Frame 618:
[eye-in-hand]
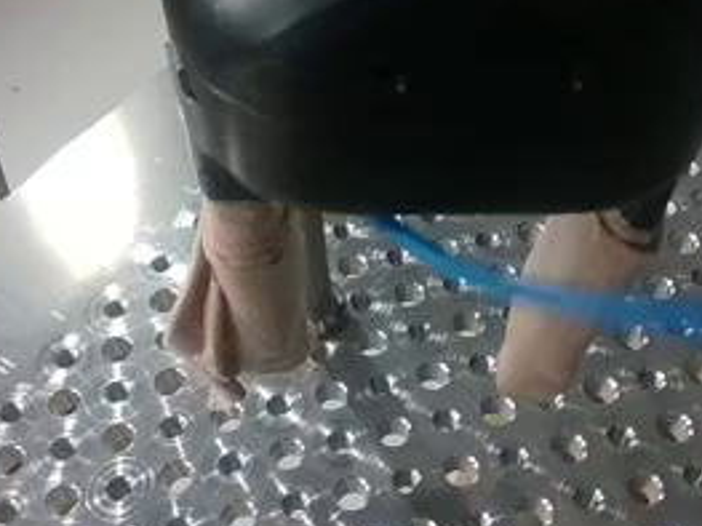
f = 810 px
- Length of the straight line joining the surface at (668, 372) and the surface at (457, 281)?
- It's about 63 millimeters.
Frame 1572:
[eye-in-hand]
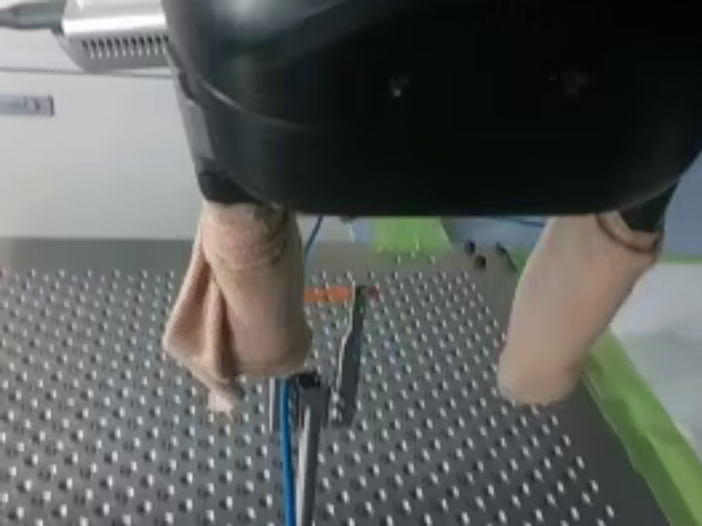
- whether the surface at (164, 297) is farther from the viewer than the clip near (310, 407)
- yep
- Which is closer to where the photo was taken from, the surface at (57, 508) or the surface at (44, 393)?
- That's the surface at (57, 508).
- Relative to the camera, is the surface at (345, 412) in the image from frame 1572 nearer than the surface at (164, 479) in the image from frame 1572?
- yep
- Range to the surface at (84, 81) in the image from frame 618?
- Its depth is about 1383 millimeters.
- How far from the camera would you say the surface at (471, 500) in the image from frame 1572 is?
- Estimated at 427 millimeters.
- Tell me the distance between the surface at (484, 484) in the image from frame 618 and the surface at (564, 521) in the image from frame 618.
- Just about 21 millimeters.
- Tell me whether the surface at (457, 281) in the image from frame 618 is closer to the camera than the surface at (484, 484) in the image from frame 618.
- nope
